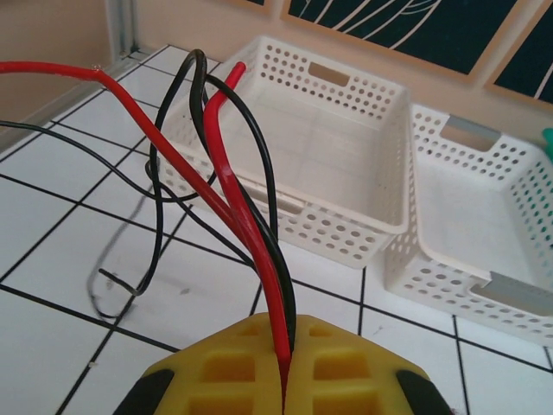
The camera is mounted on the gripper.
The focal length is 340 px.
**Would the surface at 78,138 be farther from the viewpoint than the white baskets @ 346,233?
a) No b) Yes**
b

